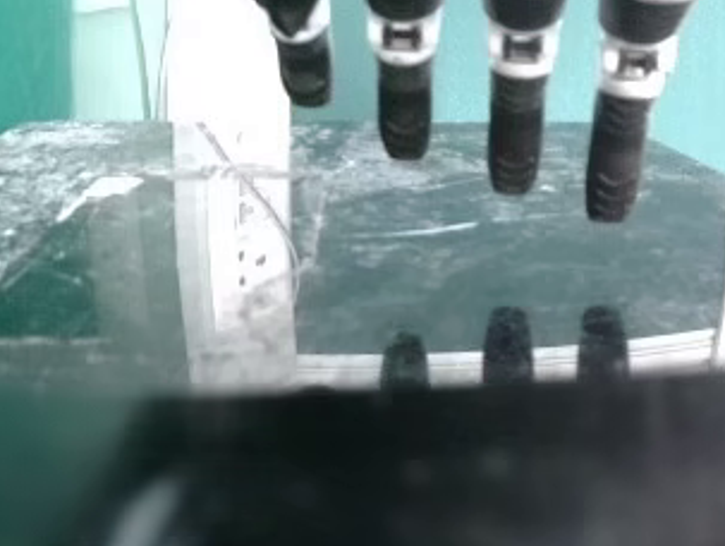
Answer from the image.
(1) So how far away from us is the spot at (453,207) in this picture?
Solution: about 25.3 centimetres
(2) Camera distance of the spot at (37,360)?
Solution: about 14.6 centimetres
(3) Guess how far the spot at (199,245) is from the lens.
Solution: about 21.0 centimetres
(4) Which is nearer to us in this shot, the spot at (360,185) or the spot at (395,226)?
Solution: the spot at (395,226)
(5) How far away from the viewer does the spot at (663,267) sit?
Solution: about 20.3 centimetres
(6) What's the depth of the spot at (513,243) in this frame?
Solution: about 22.2 centimetres
